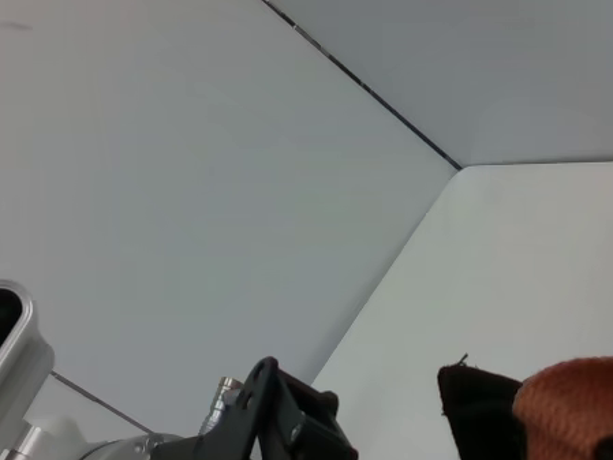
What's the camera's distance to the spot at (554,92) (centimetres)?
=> ~64.3 cm.
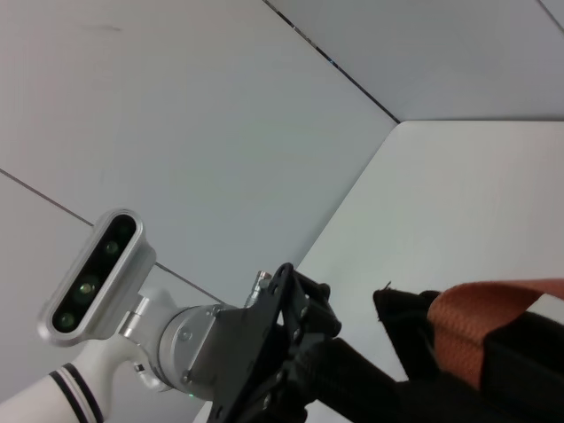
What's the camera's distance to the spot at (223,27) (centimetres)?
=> ~76.7 cm.
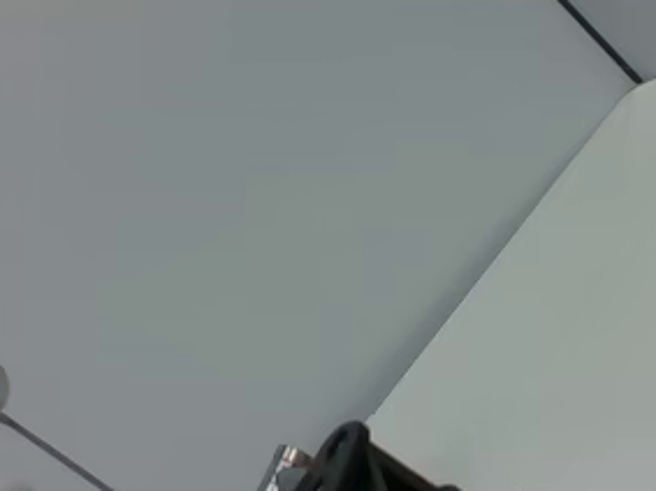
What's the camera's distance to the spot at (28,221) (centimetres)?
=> ~78.8 cm.
